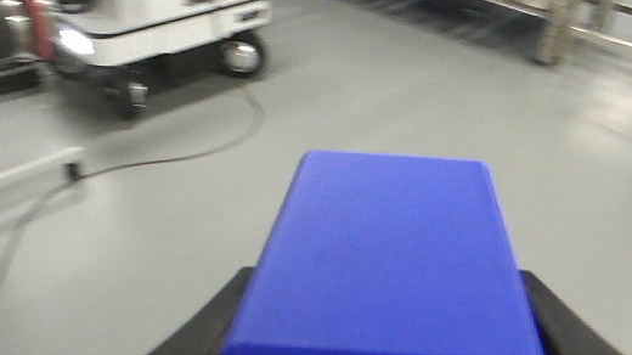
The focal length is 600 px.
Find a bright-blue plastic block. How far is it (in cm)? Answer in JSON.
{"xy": [382, 351], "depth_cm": 8.3}
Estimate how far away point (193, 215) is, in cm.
165.8
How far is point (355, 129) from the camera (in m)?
2.148
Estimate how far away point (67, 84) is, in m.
2.181
